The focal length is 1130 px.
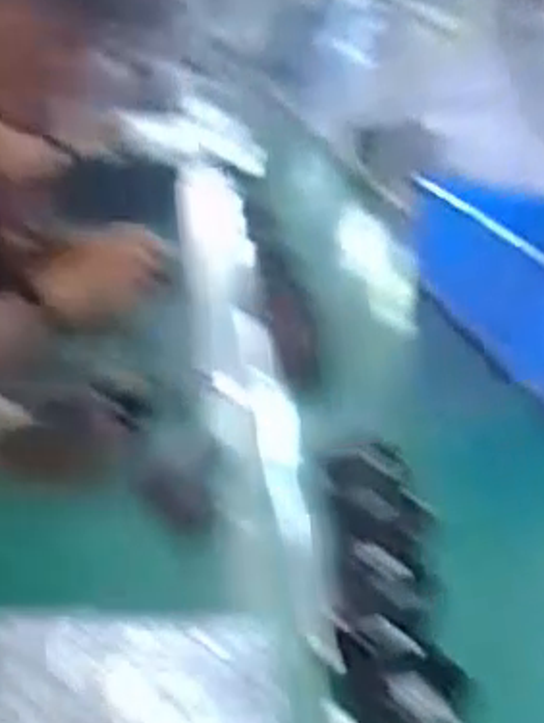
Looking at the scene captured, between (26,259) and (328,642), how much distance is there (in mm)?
818

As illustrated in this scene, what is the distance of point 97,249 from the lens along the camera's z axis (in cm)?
138.5

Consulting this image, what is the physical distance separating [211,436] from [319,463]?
143 millimetres

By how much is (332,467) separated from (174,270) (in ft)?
1.513

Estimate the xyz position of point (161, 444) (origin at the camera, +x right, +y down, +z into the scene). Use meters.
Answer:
(-0.112, 0.083, 1.124)

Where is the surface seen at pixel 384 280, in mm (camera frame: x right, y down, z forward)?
(228, -161, 2388)

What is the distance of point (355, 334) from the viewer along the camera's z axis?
174.3cm

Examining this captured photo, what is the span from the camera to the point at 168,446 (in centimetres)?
113.0

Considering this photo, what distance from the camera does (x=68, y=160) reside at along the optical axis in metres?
2.238

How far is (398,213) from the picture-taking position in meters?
2.179

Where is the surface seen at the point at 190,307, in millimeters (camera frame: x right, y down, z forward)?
(-114, -72, 1568)

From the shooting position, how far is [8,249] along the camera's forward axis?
1409mm

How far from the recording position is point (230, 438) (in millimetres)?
1111

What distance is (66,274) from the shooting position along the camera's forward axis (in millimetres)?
1424

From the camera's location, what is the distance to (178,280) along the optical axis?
1382mm
